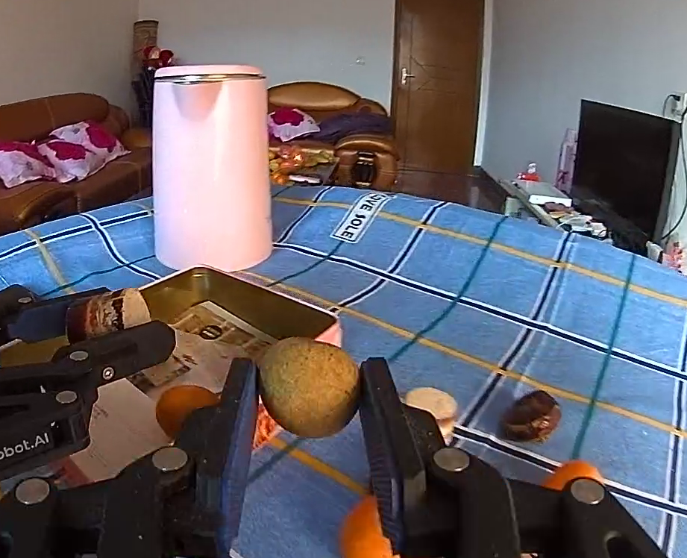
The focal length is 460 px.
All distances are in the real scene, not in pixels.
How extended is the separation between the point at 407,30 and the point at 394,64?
372mm

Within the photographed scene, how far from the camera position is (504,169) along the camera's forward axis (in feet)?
12.099

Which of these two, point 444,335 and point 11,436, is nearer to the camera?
point 11,436

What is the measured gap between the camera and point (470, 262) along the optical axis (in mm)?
461

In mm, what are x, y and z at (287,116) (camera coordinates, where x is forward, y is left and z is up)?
(3514, 439, 1311)

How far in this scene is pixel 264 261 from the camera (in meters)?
0.508

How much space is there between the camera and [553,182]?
2.591m

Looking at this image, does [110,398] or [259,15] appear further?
[259,15]

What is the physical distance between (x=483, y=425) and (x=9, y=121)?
9.810ft

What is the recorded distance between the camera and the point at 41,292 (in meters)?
0.396

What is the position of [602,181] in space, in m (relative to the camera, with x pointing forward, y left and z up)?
(1.737, -1.135, 0.402)

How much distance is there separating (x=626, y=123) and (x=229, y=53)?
3635 millimetres

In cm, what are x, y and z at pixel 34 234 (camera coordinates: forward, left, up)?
(44.3, 35.6, 4.8)

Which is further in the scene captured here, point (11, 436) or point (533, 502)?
point (11, 436)

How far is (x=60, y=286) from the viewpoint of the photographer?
16.17 inches

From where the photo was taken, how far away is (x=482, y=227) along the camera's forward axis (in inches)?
19.07

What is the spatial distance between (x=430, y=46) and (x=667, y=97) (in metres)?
3.016

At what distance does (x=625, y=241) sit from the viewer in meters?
1.504

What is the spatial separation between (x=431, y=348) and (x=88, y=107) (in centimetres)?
350.7

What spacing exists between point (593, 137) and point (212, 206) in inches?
75.73

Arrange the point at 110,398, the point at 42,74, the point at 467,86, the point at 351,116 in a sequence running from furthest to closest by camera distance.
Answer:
1. the point at 467,86
2. the point at 351,116
3. the point at 42,74
4. the point at 110,398

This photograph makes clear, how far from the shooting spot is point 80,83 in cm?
309.4

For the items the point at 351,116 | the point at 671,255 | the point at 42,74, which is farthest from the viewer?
the point at 351,116
